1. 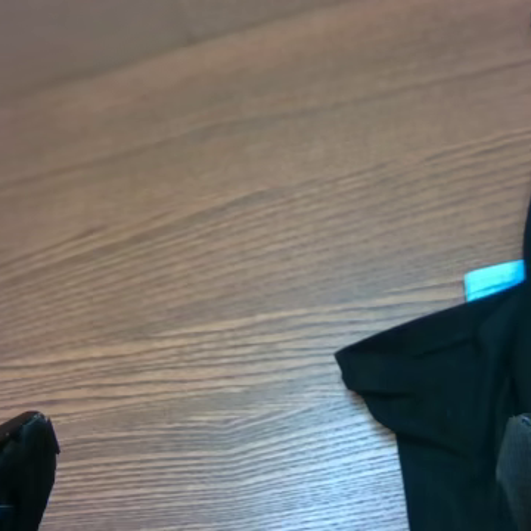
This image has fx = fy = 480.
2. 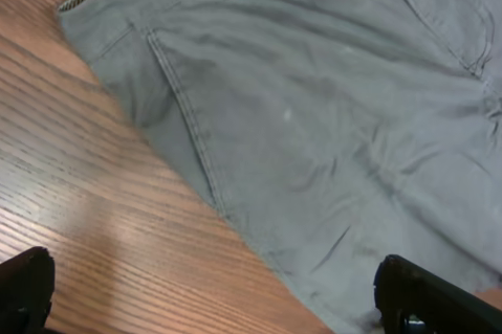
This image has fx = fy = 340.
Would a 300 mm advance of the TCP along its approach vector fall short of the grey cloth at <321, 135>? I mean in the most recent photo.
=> No
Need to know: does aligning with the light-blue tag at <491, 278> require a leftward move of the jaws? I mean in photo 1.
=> No
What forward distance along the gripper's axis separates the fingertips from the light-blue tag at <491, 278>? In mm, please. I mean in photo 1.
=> 218 mm
